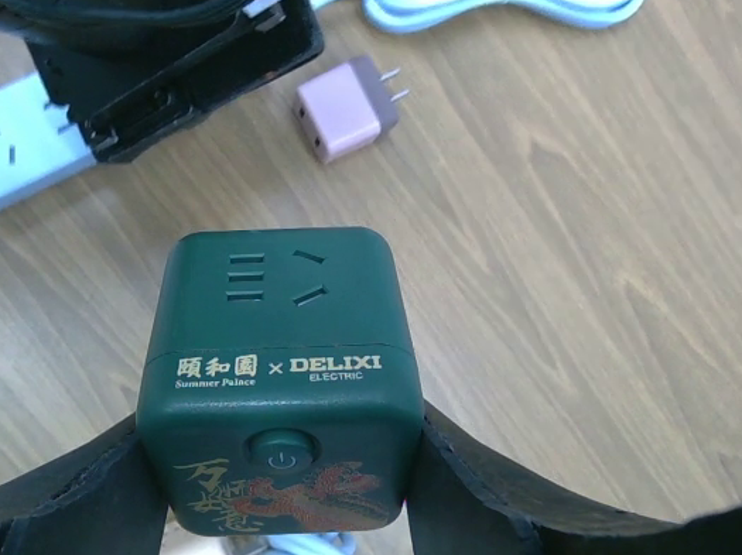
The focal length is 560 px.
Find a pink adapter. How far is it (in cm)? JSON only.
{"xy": [344, 106], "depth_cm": 29.3}
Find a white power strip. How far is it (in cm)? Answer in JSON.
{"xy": [4, 144], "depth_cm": 25.8}
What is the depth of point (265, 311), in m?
0.124
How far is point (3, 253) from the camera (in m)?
0.289
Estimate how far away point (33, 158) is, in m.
0.260
